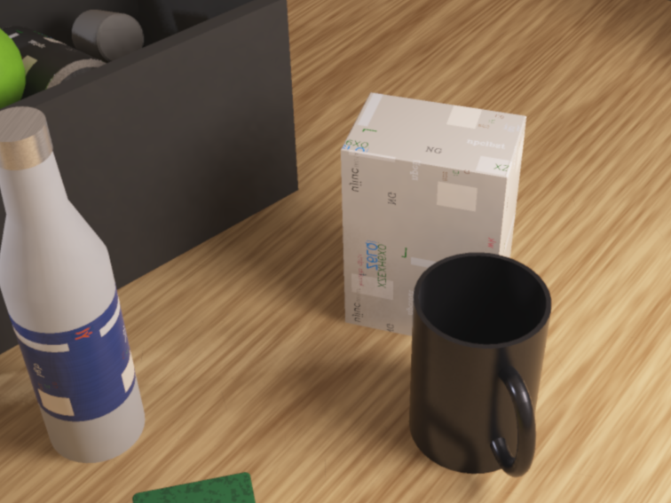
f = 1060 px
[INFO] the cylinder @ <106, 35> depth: 76.7 cm
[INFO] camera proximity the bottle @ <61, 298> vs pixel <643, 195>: the bottle @ <61, 298>
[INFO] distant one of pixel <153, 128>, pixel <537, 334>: pixel <153, 128>
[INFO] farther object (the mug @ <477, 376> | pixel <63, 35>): pixel <63, 35>
